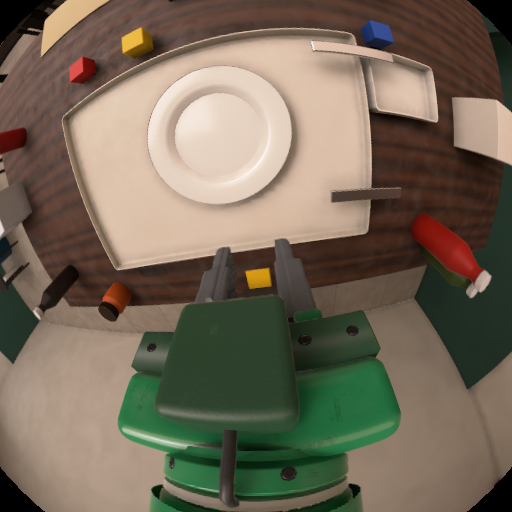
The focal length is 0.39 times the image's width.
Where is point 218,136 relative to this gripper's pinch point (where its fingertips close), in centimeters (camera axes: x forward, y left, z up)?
(11.2, 5.7, 18.8)

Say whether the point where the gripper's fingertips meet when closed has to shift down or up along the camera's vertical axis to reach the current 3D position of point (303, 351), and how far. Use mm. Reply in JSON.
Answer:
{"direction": "down", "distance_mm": 30}

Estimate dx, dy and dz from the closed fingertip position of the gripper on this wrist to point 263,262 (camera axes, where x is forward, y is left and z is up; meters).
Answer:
(0.251, -0.016, -0.012)

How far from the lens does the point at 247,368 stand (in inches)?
1.48

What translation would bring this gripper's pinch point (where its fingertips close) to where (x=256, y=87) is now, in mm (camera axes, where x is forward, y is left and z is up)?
(60, -2, 247)

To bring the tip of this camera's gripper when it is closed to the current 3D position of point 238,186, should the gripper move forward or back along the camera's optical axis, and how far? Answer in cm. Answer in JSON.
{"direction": "forward", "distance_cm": 14.7}

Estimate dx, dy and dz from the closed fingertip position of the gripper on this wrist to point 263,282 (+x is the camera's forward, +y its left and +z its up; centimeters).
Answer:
(27.4, -1.7, -5.6)

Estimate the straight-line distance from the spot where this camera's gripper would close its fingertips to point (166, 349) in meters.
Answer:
0.10

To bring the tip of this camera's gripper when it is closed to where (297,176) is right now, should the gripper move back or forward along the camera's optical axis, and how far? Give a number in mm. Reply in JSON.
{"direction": "forward", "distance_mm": 154}

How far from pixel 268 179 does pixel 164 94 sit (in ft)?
0.73

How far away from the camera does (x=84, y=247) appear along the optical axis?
38.3 centimetres

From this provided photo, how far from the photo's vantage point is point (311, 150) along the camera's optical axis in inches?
11.30

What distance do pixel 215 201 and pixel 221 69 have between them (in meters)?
0.22

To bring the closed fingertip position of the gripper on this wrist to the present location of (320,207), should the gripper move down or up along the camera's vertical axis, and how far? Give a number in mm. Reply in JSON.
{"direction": "up", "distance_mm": 89}

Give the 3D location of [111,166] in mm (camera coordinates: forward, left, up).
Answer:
(285, 276, 171)

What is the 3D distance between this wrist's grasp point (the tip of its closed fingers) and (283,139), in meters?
0.21

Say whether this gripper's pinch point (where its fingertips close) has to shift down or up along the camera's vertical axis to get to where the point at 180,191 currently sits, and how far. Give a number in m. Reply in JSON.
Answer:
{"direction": "up", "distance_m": 0.109}

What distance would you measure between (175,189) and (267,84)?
22.2 centimetres

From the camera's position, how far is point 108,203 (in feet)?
1.07

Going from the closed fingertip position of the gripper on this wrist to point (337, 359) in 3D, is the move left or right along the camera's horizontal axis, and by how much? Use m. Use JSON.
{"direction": "right", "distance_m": 0.027}
